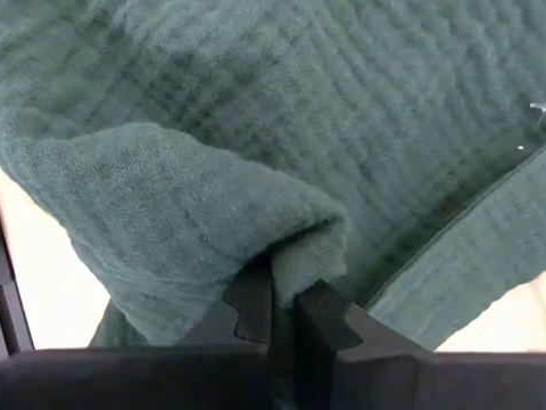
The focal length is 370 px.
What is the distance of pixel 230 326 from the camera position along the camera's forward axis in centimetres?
6.4

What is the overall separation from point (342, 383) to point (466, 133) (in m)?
0.113

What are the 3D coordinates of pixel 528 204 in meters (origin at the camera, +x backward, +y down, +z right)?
(-0.129, 0.000, 0.084)

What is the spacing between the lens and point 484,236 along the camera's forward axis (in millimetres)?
129

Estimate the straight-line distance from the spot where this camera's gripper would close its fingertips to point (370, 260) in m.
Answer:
0.043

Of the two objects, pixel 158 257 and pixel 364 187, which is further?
pixel 364 187

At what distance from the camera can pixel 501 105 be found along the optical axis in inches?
5.39

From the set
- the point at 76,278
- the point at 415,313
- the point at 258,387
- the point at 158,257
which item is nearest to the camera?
the point at 258,387

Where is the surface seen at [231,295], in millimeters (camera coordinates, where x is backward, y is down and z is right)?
(-77, 19, -9)

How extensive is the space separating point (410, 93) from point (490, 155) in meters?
0.038

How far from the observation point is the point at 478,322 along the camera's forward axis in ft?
0.480

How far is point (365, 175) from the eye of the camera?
13.6cm

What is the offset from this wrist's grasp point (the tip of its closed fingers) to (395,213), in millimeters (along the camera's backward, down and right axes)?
(-29, -16, 43)

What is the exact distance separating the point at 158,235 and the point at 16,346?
0.125 meters

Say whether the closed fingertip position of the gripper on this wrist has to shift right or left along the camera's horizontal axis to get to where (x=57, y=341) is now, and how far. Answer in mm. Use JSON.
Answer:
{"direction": "left", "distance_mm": 97}

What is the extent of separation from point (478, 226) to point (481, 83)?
50 millimetres

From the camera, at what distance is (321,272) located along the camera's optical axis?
0.304 feet

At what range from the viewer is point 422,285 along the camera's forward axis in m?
0.125

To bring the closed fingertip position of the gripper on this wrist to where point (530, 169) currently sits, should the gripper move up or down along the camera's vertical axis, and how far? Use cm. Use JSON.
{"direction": "up", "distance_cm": 3.1}

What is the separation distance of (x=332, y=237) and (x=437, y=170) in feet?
0.203

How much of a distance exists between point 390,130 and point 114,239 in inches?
3.92

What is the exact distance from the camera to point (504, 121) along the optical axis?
0.138 metres

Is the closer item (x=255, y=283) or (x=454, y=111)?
(x=255, y=283)

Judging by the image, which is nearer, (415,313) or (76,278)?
(415,313)

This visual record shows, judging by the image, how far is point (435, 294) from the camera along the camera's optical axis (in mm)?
127

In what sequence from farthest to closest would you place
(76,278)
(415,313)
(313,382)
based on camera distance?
1. (76,278)
2. (415,313)
3. (313,382)

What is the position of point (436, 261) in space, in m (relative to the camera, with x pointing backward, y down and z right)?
(-0.126, 0.019, 0.053)
